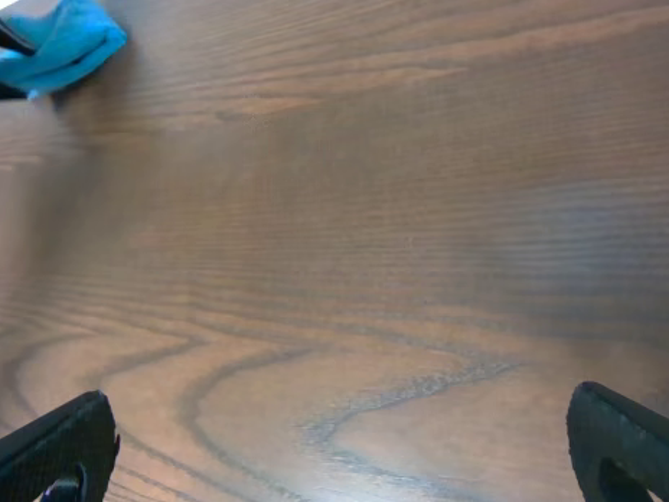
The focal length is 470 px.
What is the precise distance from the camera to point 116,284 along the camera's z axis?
36.6 centimetres

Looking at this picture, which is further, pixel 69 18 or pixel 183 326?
pixel 69 18

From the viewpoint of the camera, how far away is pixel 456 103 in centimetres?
28.4

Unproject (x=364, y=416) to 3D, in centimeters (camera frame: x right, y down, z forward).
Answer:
(1.5, 8.5, 23.9)

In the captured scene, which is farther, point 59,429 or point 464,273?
point 464,273

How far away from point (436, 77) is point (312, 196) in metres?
0.110

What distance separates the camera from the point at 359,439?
23.6 cm

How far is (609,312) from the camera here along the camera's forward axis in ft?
0.679

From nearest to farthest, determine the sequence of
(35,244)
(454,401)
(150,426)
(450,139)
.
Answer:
(454,401) → (450,139) → (150,426) → (35,244)

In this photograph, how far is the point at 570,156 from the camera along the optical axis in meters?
0.240

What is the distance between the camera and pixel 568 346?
20.9 cm

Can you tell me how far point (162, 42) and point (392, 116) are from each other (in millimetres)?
301

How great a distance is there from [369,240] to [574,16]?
174 millimetres

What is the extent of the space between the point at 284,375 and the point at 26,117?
1.657ft

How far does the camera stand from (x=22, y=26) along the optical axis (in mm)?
488

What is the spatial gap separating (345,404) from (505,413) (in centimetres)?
8.0

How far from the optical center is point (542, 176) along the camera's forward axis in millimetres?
243

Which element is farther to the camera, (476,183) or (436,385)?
(476,183)

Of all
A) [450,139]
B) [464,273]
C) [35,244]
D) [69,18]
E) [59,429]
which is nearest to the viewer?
[59,429]

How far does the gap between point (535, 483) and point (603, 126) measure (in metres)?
0.175

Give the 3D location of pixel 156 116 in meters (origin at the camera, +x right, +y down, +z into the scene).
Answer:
(-0.164, -0.124, 0.428)

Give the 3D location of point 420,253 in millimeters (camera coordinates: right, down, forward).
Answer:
(47, 1, 259)

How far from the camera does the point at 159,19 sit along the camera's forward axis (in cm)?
49.3
